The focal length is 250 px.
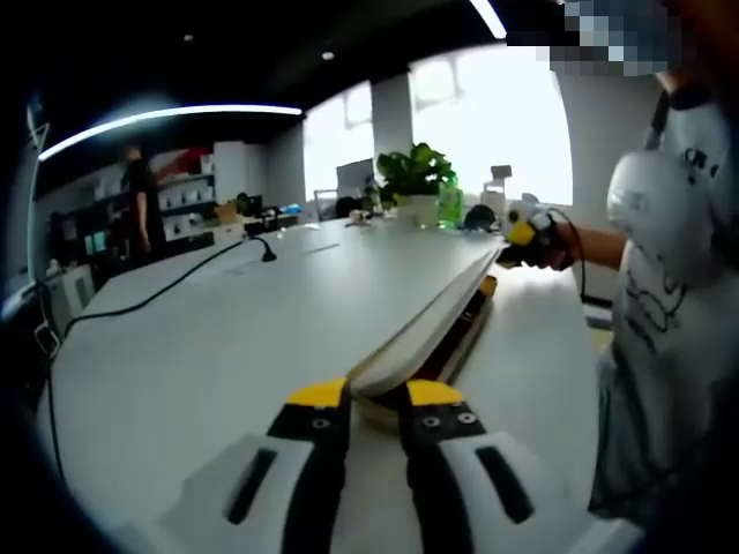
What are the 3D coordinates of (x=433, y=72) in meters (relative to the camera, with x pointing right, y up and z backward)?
(0.697, 2.482, -2.124)

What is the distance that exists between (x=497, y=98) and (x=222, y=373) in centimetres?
290.5

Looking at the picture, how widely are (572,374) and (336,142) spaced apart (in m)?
4.034

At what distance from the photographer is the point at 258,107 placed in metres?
2.892

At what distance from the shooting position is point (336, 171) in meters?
3.137

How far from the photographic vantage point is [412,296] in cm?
30.5

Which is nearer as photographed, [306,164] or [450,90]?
[450,90]

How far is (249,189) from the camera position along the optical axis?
14.916ft

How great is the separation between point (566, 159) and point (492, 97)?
101.3cm

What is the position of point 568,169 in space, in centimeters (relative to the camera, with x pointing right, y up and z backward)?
(182.8, 100.6, -159.0)

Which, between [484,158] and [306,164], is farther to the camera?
[306,164]

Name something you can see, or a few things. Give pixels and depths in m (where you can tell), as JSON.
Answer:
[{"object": "table", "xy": [208, 346], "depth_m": 0.194}, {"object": "lid", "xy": [433, 319]}, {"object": "case", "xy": [445, 346]}]

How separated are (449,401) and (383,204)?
1061 mm

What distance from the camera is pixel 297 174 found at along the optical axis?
13.959 ft

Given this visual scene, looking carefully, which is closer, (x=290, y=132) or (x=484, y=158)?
(x=484, y=158)

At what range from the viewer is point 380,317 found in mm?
253

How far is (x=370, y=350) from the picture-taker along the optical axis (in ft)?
0.651

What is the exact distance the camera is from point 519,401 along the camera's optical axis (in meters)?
0.124
